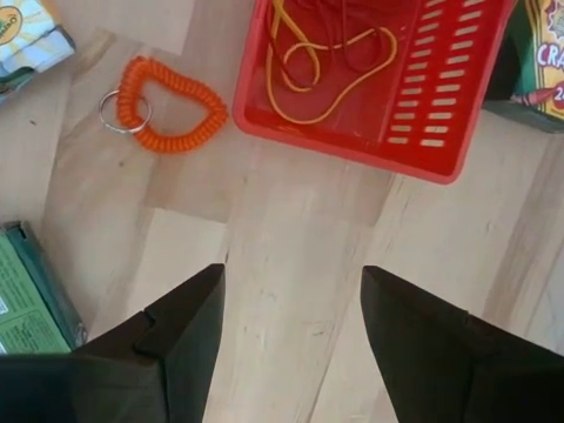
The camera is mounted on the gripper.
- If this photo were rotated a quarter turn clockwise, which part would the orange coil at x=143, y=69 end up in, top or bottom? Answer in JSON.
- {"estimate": "top"}
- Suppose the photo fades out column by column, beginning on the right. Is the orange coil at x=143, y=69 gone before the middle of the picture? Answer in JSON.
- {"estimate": "no"}
